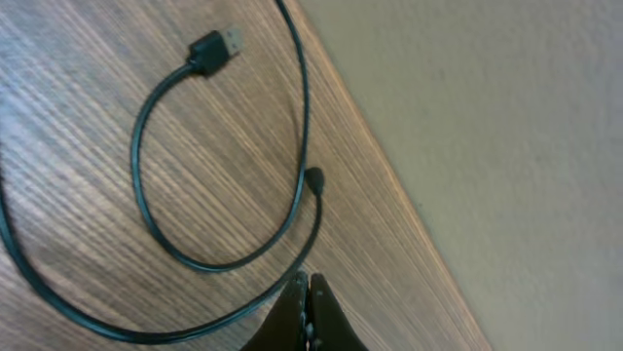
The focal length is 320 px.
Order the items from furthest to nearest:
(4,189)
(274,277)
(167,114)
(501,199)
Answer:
(501,199), (274,277), (167,114), (4,189)

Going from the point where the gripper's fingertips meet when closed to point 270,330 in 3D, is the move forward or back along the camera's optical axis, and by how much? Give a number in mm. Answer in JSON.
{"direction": "back", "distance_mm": 35}

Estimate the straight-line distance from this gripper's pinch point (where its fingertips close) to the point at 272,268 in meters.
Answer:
0.078

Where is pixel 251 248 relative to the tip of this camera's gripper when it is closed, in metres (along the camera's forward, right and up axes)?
(0.067, -0.030, -0.003)

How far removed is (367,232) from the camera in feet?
0.745

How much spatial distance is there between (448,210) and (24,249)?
249mm

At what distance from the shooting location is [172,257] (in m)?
0.135

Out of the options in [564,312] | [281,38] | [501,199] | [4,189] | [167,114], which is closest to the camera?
[4,189]

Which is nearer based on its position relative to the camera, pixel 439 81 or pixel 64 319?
pixel 64 319

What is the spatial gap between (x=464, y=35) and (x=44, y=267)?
0.207 metres

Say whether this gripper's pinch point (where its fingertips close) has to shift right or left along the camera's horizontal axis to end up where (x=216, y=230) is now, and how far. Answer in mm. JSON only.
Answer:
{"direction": "left", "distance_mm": 45}

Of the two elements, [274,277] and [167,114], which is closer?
[167,114]

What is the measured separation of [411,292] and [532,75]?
0.178 m

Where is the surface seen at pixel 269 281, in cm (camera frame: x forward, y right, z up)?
(16.6, -2.3, -5.5)

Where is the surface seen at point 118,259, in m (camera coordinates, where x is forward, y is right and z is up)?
(0.121, -0.075, -0.032)

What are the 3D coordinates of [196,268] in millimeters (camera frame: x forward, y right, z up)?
(139, -52, -41)

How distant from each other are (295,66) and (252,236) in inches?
4.24

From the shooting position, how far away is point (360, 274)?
0.216m

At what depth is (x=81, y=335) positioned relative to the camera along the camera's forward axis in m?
0.110

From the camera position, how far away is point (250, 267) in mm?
160

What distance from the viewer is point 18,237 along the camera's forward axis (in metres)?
0.103

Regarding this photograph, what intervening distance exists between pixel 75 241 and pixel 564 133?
0.234m

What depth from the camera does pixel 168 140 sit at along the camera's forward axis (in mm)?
140

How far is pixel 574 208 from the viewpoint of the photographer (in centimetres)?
19.4

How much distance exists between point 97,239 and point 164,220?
2.5 cm

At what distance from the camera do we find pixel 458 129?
19.9 cm

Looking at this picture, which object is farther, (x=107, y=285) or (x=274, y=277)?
(x=274, y=277)
